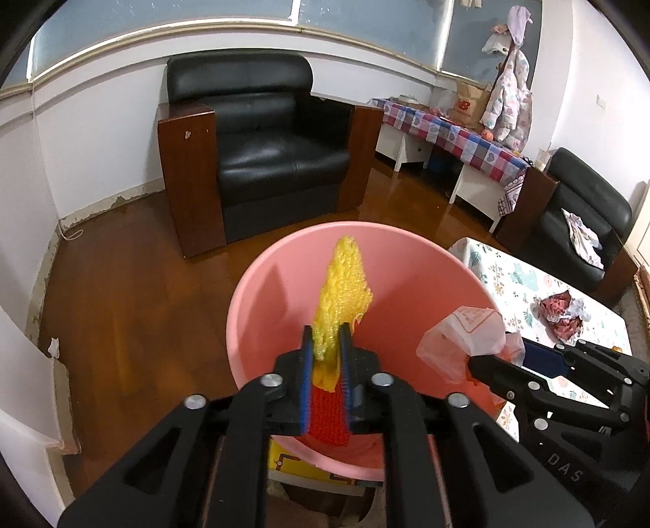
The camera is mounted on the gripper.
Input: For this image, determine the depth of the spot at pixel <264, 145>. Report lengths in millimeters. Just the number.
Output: 902
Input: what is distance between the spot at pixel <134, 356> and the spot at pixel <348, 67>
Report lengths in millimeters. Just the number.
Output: 2011
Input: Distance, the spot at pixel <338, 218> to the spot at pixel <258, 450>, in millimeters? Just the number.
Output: 1180
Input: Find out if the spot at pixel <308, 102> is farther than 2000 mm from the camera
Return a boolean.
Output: false
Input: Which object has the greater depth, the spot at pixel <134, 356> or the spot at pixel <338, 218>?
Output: spot at pixel <338, 218>
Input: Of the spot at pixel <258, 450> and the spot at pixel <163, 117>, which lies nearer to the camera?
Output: spot at pixel <258, 450>
